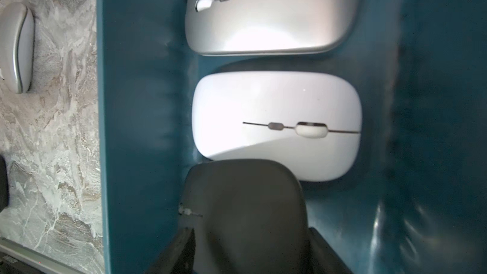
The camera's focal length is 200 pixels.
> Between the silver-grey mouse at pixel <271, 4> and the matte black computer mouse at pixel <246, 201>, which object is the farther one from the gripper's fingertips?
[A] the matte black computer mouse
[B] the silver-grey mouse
B
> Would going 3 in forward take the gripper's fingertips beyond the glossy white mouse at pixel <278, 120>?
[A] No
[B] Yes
B
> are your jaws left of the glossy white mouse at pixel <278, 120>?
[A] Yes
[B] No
A
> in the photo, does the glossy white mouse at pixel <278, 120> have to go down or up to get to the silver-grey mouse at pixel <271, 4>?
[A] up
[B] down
A
